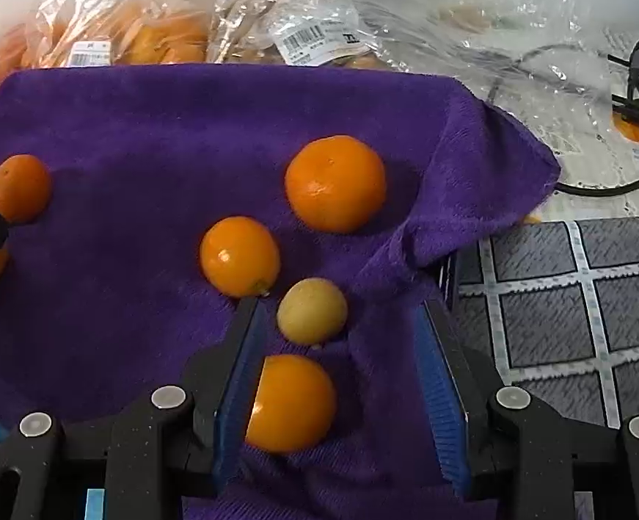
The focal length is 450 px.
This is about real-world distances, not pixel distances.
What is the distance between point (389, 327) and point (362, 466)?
0.052 metres

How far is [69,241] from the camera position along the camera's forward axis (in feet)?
0.701

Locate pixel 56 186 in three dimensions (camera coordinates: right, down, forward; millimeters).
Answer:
(-161, -39, 239)

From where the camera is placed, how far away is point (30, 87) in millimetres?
264

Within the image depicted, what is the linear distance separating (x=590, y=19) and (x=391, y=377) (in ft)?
0.860

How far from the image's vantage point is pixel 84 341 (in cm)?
18.1

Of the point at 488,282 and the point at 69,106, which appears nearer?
the point at 488,282

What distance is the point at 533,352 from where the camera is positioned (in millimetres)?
160

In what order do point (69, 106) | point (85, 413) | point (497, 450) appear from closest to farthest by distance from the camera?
point (497, 450), point (85, 413), point (69, 106)

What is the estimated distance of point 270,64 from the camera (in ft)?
0.808

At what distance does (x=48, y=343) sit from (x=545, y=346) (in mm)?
215

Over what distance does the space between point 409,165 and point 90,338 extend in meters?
0.168

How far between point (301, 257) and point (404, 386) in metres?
0.073

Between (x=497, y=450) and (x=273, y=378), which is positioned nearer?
(x=497, y=450)

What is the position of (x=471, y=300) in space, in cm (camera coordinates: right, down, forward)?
(6.2, 1.8, 17.8)

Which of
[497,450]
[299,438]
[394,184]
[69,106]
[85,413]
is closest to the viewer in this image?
[497,450]

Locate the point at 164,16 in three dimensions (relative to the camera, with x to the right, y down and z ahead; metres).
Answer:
(-0.115, -0.172, 0.280)

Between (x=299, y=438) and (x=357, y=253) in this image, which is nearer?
(x=299, y=438)

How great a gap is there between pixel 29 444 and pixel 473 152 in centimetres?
18.1

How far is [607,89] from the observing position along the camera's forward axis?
229 mm

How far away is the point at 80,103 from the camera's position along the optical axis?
26.2 centimetres

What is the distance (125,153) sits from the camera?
24.7 cm

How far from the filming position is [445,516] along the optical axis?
0.335 ft
